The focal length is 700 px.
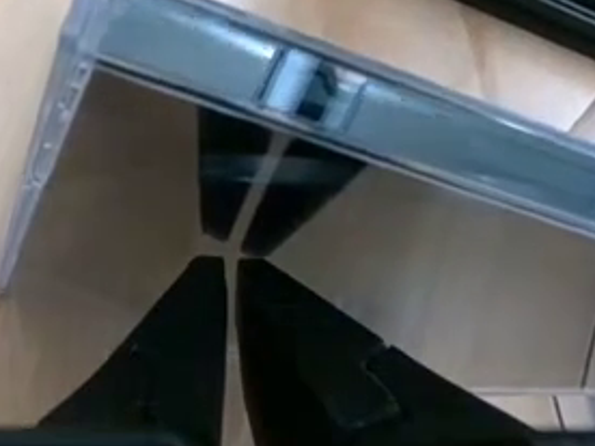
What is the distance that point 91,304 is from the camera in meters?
0.190

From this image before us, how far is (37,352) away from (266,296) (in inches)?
4.17

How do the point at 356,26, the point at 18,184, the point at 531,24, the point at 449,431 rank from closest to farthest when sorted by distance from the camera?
1. the point at 449,431
2. the point at 18,184
3. the point at 356,26
4. the point at 531,24

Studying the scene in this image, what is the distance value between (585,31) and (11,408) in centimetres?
41.0

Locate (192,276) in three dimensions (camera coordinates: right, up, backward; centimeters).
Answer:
(-1.5, -0.7, -9.7)

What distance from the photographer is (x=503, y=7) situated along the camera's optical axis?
17.20 inches

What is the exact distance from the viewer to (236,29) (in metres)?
0.069

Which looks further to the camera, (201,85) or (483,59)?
(483,59)

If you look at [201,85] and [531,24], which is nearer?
[201,85]

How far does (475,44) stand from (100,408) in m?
0.385

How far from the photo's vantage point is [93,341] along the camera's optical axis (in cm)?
18.4

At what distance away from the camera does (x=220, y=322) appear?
8.3cm

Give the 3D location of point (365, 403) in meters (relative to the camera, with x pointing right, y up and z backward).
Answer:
(0.006, -0.016, -0.066)

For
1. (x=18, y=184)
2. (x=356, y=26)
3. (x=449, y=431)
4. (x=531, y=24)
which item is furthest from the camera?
(x=531, y=24)

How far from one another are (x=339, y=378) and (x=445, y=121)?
29 millimetres

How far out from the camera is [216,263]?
10.5cm

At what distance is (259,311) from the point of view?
91 mm

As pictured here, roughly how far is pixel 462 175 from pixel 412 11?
34.2cm

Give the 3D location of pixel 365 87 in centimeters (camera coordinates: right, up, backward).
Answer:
(0.7, 1.4, -7.3)

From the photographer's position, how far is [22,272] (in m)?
0.185

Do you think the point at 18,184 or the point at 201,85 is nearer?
the point at 201,85

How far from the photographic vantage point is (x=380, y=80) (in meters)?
0.074
